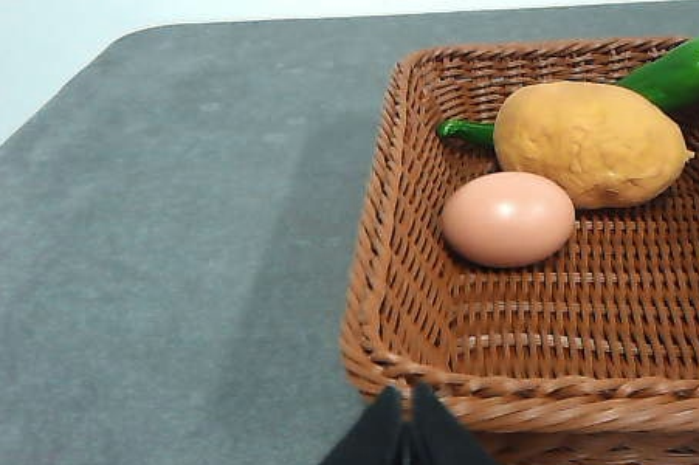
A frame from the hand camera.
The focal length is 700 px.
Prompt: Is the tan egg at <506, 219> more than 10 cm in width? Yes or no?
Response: no

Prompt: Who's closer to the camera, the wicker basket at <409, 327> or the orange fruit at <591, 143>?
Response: The wicker basket is closest.

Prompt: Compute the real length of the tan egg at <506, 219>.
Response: Somewhere around 6.0 cm.

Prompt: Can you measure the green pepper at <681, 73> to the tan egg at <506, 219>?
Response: Around 14.4 cm, point to point.

